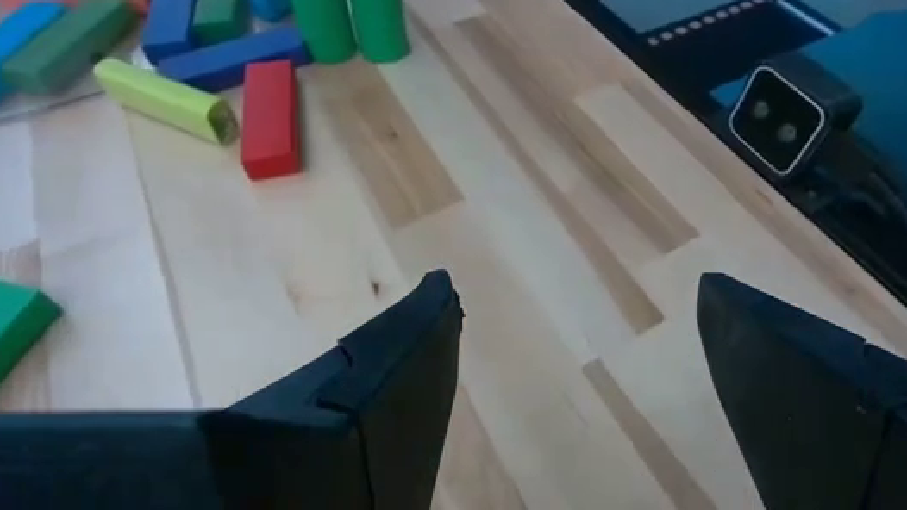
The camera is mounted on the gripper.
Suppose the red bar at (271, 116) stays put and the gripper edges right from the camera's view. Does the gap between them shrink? no
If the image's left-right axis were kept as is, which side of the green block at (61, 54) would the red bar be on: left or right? right
